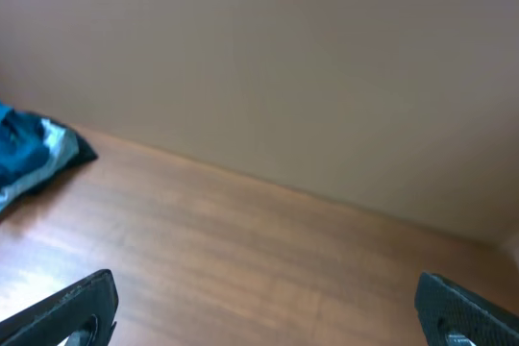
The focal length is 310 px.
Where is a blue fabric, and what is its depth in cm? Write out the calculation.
Location: (8, 149)
Opposite edges: (9, 107), (9, 185)
Apparent span = 185 - 107 = 78 px
Physical span ≈ 17.2 cm
Depth = focal length · physical span / apparent span = 310 · 17.2 / 78 = 68.4 cm
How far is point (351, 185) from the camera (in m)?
0.816
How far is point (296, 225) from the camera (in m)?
0.780
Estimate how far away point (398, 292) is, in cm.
67.6
